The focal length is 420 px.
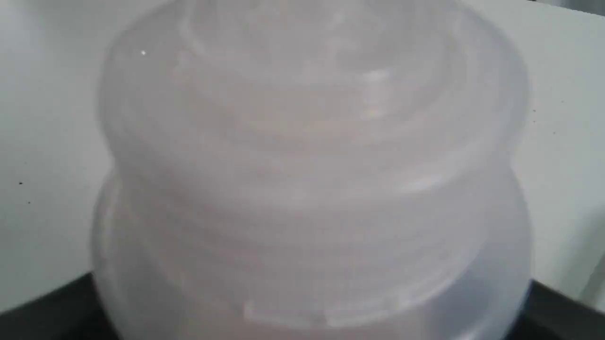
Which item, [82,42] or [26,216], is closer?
[26,216]

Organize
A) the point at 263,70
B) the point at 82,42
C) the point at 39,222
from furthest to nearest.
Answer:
the point at 82,42 → the point at 263,70 → the point at 39,222

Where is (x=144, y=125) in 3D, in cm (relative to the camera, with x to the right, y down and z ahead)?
(-11.3, -2.5, 30.4)

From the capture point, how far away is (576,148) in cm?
26.7

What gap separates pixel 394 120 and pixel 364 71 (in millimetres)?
51

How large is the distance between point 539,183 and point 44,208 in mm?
302

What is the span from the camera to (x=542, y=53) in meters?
0.346

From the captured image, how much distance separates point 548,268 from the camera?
21.0cm

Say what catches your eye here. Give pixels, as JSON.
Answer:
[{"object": "squeeze bottle", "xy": [307, 165]}]

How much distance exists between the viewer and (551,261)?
0.212m

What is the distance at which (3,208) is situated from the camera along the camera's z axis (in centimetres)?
27.0

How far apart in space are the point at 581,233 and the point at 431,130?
10.9cm

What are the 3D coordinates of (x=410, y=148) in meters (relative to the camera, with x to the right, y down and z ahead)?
(0.072, -0.008, 0.284)

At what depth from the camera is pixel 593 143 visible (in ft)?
0.884

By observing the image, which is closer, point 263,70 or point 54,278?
point 54,278

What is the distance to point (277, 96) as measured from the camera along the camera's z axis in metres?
0.308

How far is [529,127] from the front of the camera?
28.5 centimetres

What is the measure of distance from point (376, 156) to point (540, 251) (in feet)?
0.354
